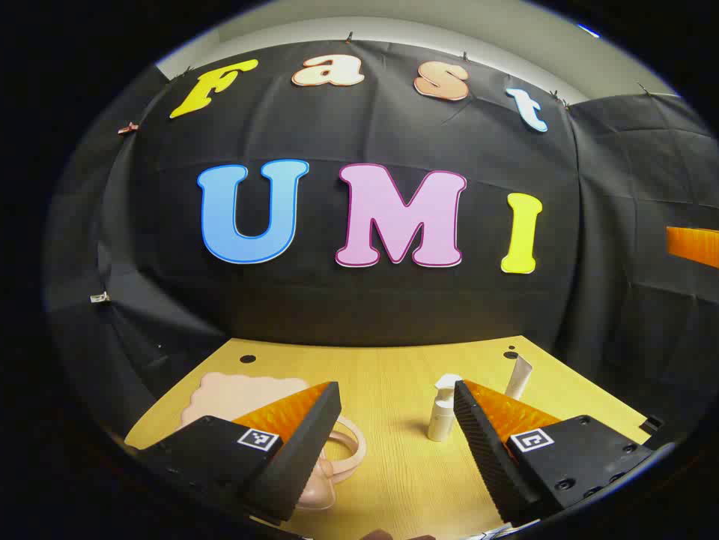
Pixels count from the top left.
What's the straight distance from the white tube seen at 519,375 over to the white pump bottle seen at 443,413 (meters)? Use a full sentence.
The estimated distance from the white pump bottle seen at 443,413 to the white tube seen at 519,375 is 0.180 meters.
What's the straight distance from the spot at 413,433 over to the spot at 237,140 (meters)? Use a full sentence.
The estimated distance from the spot at 237,140 to the spot at 413,433 is 0.968 meters.
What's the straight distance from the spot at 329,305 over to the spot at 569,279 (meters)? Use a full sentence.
The estimated distance from the spot at 569,279 to the spot at 329,305 is 0.920 meters.
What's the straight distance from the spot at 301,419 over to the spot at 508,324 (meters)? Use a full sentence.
The estimated distance from the spot at 508,324 to the spot at 301,419 is 0.863 meters.
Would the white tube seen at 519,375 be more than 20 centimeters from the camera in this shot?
Yes.
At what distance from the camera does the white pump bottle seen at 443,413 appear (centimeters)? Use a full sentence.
The white pump bottle seen at 443,413 lies at roughly 31.1 centimeters from the camera.
